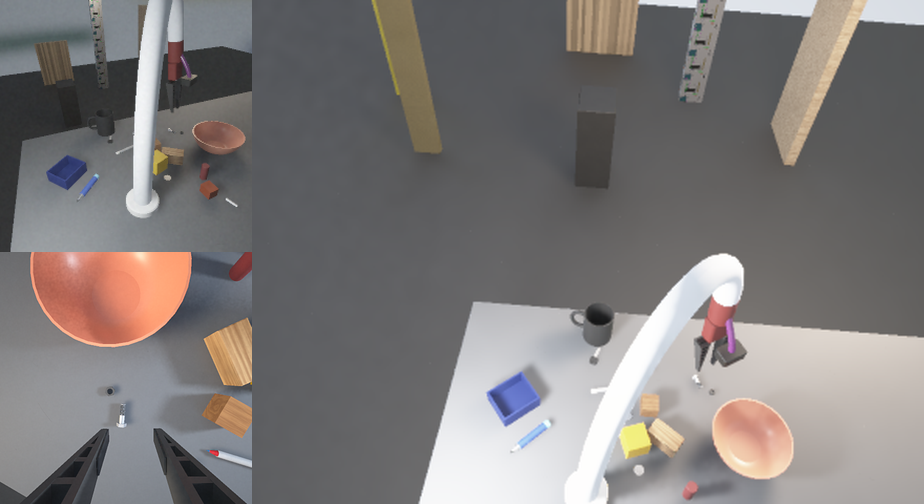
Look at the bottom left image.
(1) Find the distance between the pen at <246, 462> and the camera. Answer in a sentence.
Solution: The distance from the camera to the pen at <246, 462> is 8.2 in.
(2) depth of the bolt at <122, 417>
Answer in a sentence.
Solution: The depth of the bolt at <122, 417> is 8.5 in.
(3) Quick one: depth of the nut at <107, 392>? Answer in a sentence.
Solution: From the look of it, the nut at <107, 392> is 8.7 in from the camera.
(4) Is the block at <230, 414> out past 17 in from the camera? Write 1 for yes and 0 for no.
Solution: 0
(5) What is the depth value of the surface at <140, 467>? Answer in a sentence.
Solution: From the lens, the surface at <140, 467> is about 8.9 in away.
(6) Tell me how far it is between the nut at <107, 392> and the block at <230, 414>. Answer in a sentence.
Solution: The direct distance between the nut at <107, 392> and the block at <230, 414> works out to 6.3 in.
